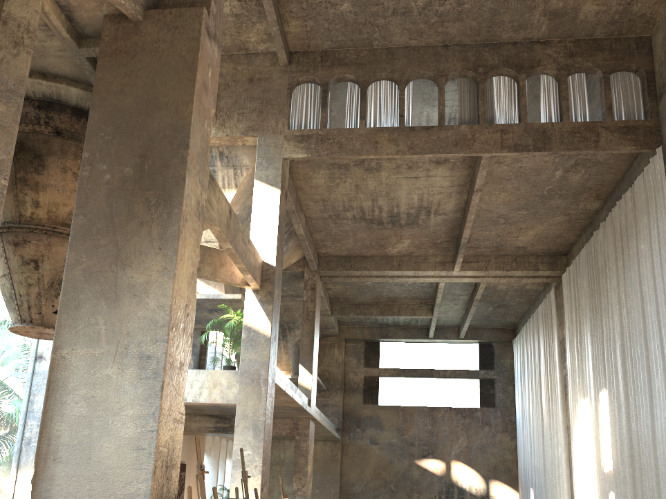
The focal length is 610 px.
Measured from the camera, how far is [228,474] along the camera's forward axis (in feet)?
82.1

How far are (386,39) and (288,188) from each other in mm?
4059

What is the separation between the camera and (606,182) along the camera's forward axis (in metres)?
15.5

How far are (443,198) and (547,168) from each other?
2751mm

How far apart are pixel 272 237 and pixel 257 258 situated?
85 cm

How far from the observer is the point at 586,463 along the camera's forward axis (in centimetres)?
1616

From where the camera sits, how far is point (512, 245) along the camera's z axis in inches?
762

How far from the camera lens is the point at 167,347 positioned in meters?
5.32

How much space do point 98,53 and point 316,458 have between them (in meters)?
23.5

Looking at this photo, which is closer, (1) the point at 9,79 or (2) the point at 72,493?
(2) the point at 72,493

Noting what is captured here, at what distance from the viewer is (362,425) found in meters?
27.7

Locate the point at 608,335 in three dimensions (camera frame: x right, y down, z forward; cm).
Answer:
(691, 216, 1519)

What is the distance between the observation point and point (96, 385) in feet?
17.2

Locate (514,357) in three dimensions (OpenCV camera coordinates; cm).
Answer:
(827, 490, 2730)

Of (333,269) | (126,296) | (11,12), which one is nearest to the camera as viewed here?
(126,296)

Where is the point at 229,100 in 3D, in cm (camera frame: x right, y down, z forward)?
(-240, -340, 1465)

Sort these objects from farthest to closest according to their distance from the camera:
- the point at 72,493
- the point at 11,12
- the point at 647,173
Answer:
the point at 647,173, the point at 11,12, the point at 72,493

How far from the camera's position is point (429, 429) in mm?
27299

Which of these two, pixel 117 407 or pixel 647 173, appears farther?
pixel 647 173

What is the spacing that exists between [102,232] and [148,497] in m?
2.51

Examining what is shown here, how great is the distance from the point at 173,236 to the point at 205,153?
122cm

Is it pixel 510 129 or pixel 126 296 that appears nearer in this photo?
pixel 126 296

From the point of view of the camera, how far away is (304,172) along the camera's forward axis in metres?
15.7
